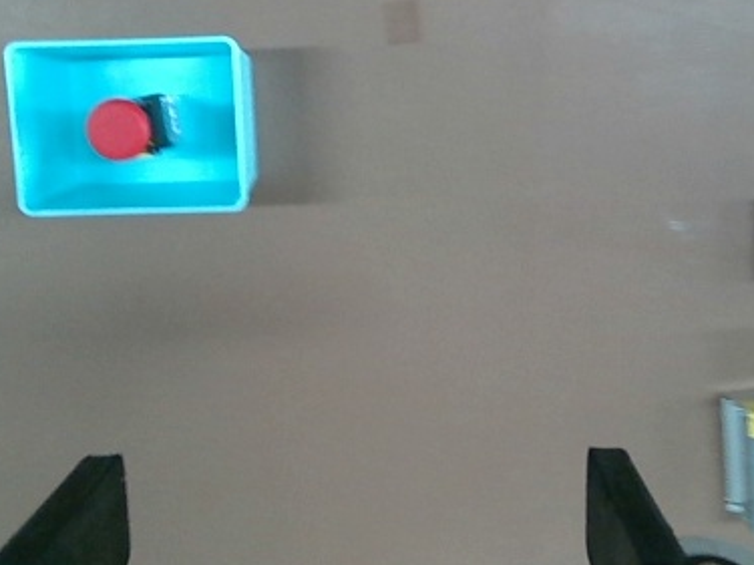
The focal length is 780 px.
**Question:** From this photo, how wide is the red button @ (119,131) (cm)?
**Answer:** 3.8 cm

